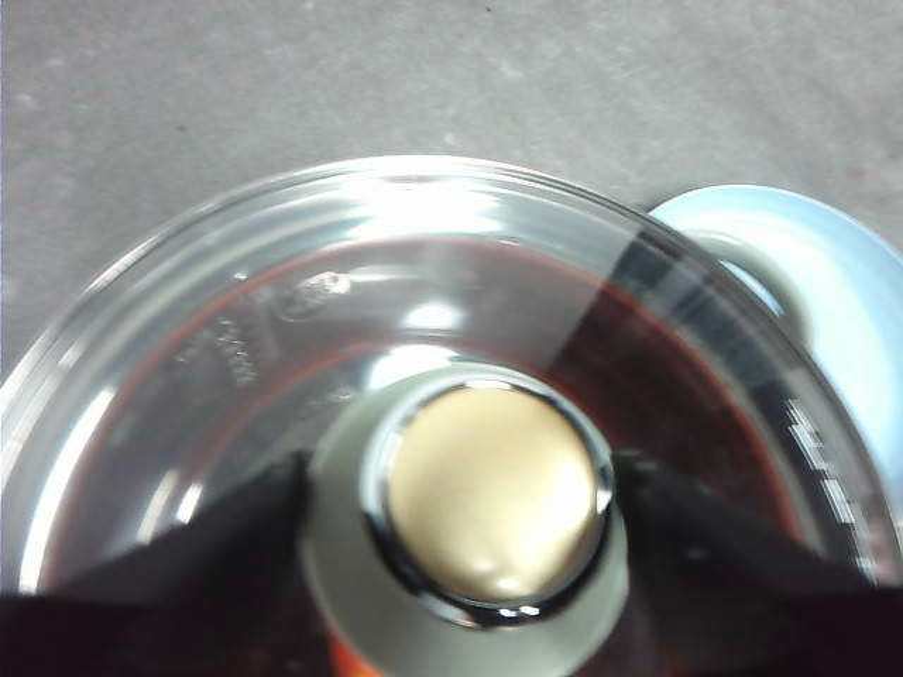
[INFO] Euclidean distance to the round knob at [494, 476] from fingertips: 0.8in
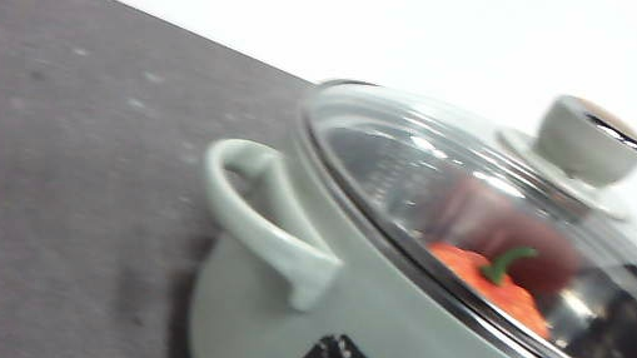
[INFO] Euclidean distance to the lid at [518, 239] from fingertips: 8.3in
